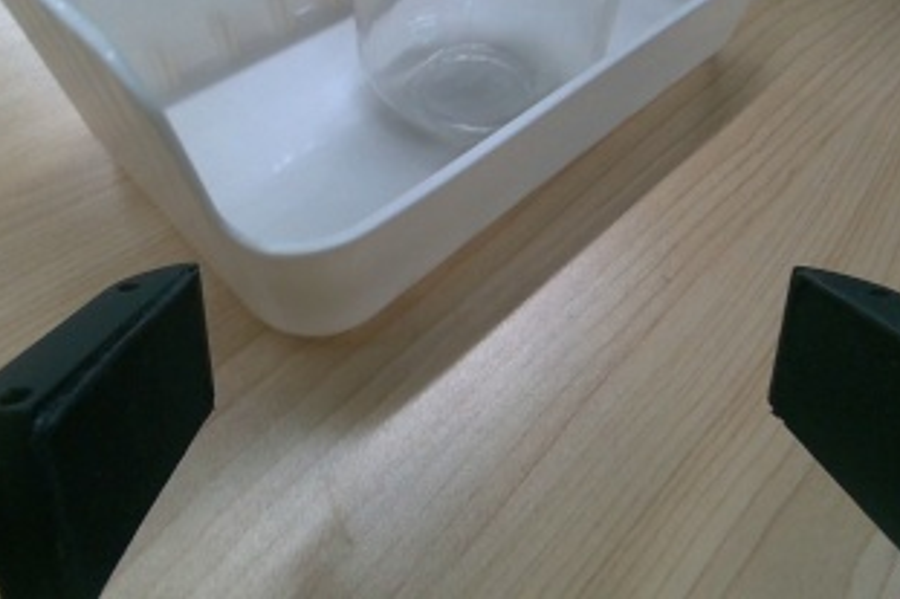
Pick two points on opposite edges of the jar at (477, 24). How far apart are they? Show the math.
True span ≈ 7.3 cm
Edge pixels: (357, 24), (612, 24)
Span in pixels = 612 − 357 = 255 px
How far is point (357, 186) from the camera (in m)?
0.200
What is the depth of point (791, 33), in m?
0.262
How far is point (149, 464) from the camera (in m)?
0.075
